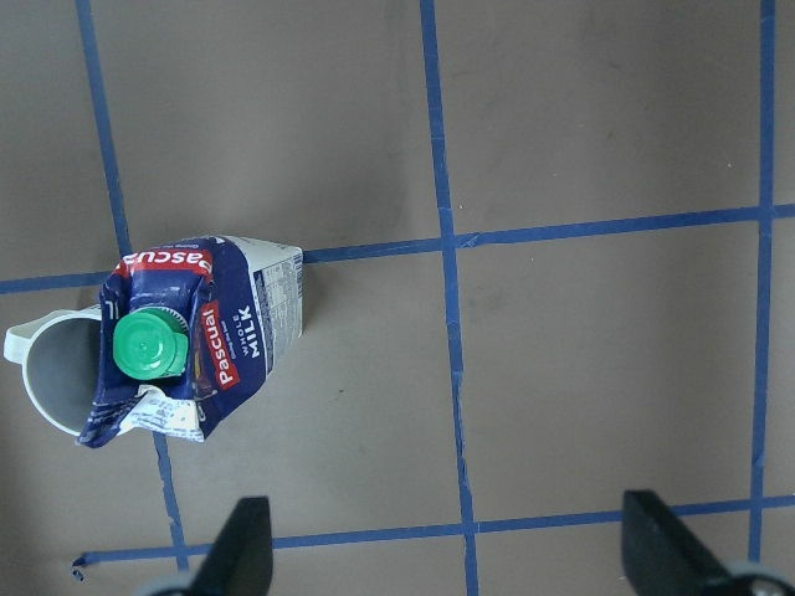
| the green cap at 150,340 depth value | 25.1 centimeters |
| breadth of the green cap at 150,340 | 3.2 centimeters |
